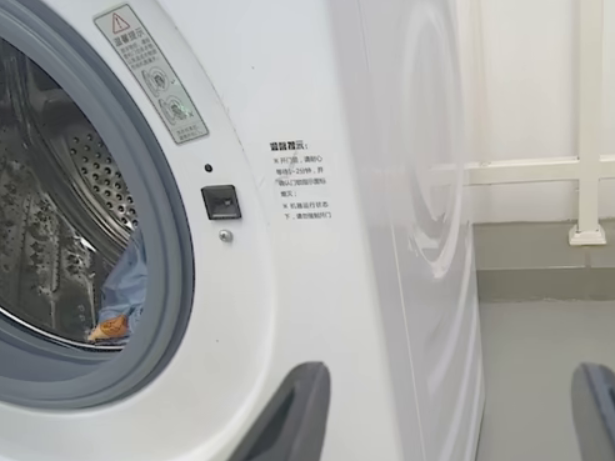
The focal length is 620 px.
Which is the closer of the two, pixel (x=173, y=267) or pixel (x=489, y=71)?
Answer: pixel (x=173, y=267)
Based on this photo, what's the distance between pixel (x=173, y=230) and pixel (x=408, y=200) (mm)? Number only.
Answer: 155
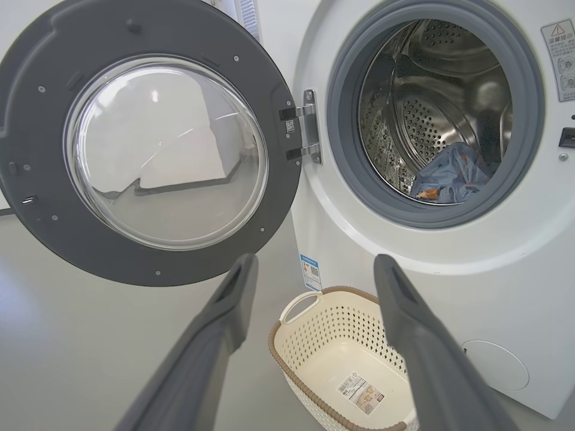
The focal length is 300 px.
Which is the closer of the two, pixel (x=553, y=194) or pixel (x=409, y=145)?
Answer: pixel (x=553, y=194)
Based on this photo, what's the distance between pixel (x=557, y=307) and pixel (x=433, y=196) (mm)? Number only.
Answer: 244
